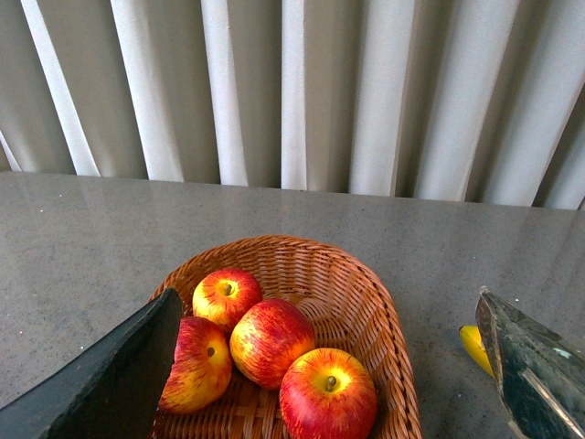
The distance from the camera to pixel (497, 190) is 68 cm.
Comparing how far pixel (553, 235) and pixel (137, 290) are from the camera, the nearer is pixel (137, 290).
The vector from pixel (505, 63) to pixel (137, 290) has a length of 62 cm.
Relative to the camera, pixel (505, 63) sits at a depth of 55 cm.
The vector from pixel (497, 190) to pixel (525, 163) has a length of 7 cm.
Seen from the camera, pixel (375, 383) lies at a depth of 30 cm.
